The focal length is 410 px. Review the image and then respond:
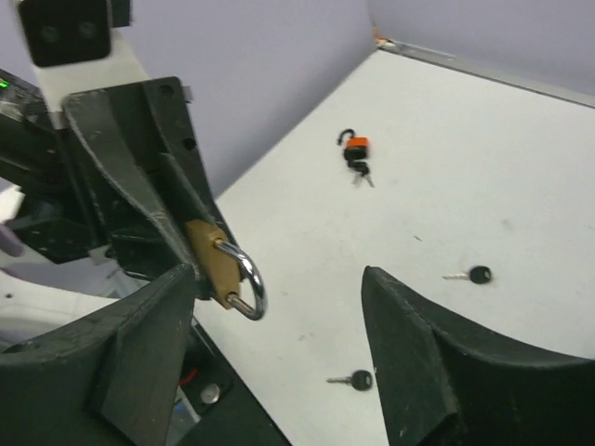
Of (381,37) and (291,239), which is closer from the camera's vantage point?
(291,239)

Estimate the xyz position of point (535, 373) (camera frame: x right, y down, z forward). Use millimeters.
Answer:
(28, 18, 48)

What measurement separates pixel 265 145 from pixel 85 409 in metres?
0.885

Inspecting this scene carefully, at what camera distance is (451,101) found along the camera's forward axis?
778mm

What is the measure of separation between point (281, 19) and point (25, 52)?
18.08 inches

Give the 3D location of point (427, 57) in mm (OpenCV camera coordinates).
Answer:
(281, -360, 878)

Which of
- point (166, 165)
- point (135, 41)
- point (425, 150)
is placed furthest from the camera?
point (425, 150)

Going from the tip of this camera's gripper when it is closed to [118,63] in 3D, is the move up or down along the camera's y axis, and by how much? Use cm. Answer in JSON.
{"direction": "up", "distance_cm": 10.9}

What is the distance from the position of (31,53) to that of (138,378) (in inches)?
7.41

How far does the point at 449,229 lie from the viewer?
63.0 cm

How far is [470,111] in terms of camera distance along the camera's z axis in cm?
74.7

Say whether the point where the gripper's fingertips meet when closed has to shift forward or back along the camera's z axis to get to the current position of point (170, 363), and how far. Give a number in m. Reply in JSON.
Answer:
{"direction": "back", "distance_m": 0.033}

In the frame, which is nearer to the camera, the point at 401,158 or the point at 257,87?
the point at 401,158

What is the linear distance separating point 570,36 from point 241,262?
2.405 ft

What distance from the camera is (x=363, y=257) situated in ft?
2.151

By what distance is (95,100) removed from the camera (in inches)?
7.84

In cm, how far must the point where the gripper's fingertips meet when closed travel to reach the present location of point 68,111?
13.4

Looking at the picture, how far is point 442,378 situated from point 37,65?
0.770 feet

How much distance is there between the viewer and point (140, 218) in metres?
0.216

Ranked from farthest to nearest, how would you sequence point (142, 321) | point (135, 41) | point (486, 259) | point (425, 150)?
point (425, 150) > point (135, 41) > point (486, 259) > point (142, 321)

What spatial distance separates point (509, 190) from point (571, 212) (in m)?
0.086

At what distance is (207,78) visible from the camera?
757 millimetres

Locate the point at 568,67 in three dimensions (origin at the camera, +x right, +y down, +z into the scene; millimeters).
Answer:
(459, -264, 689)

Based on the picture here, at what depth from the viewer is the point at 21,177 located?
0.877ft

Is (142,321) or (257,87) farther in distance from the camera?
(257,87)

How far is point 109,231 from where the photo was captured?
218 mm

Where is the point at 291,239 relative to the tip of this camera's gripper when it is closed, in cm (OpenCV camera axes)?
(-0.4, 1.1, 57.8)
